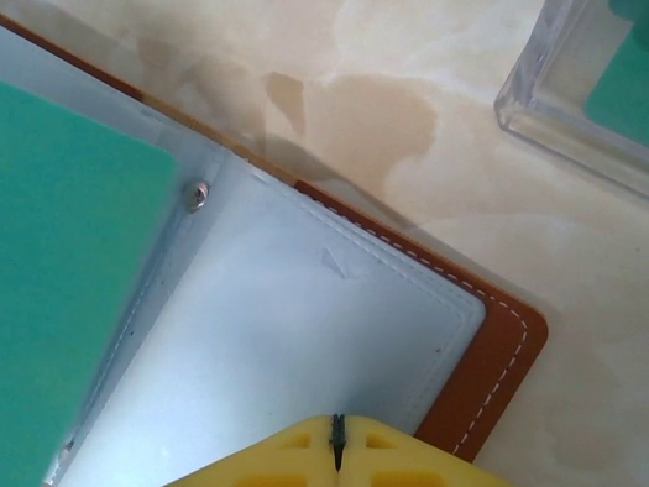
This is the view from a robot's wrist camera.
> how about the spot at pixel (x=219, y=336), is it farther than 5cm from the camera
Yes.
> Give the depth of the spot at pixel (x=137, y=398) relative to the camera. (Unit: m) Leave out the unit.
0.109
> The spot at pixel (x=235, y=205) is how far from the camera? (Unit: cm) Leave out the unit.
10.0
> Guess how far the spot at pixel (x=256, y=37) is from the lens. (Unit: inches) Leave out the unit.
4.4
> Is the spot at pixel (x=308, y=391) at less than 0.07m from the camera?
No.
